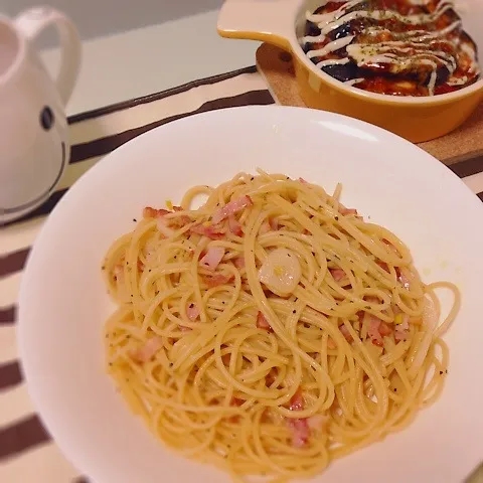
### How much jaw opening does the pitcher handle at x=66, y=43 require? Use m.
~0.022 meters

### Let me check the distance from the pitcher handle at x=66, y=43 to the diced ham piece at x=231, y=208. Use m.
~0.112 meters

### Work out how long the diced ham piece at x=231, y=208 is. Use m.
~0.022 meters

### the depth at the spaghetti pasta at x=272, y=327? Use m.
~0.426 meters

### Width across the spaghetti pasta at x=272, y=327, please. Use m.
~0.159 meters

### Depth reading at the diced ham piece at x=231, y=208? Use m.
~0.453 meters

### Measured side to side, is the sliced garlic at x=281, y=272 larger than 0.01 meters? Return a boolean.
True

